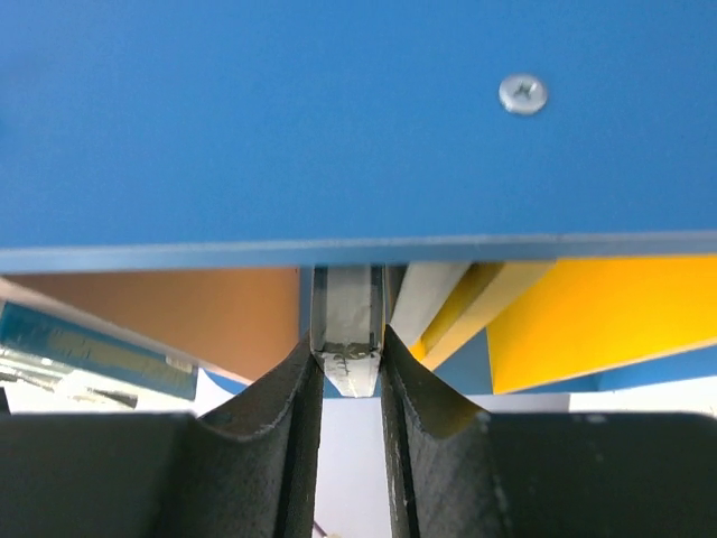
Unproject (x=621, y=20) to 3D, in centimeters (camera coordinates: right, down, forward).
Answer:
(6.3, -5.9, 10.3)

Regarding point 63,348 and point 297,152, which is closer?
point 297,152

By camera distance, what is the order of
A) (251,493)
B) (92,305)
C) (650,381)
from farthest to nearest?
(650,381), (92,305), (251,493)

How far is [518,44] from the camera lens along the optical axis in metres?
0.101

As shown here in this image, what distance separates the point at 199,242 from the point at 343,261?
0.030 metres

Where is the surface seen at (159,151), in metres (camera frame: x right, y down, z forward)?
(-0.043, -0.026, 0.094)

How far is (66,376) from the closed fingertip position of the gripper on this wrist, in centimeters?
10.9

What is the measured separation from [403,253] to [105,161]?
2.64 inches

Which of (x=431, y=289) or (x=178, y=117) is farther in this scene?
(x=431, y=289)

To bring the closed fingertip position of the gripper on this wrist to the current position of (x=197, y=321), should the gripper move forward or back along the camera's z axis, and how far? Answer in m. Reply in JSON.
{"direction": "forward", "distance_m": 0.076}

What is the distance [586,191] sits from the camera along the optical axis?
91 mm

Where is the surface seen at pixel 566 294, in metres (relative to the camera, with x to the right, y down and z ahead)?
(0.172, 0.020, 0.357)

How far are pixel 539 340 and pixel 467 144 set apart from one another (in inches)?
14.29

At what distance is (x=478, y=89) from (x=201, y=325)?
18.5cm

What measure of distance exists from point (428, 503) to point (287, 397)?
35 millimetres

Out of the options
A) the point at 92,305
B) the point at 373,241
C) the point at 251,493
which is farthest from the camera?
the point at 92,305

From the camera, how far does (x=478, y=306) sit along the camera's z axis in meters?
0.133

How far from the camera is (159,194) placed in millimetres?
92

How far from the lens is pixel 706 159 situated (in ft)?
0.303

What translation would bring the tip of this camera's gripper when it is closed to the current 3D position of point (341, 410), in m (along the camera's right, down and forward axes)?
(-0.023, 0.213, 0.578)

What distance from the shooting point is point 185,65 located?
0.329 ft

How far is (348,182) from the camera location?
3.62 inches

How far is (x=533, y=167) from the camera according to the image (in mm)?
92

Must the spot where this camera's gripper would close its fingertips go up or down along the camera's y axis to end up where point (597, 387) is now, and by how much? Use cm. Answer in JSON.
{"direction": "down", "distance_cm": 12.8}

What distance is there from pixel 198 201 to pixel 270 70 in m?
0.035

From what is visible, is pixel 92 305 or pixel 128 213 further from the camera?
pixel 92 305

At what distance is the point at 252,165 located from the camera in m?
0.093
